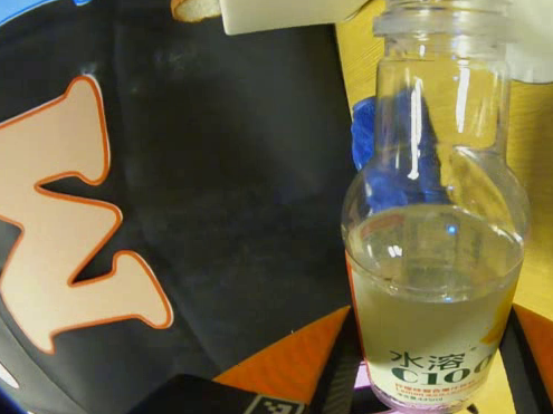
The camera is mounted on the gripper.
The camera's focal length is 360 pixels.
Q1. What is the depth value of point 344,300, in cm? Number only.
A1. 50.6

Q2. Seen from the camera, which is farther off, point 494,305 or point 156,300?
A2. point 156,300

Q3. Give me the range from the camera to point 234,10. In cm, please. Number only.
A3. 29.2

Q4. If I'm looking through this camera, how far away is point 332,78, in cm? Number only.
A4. 46.2

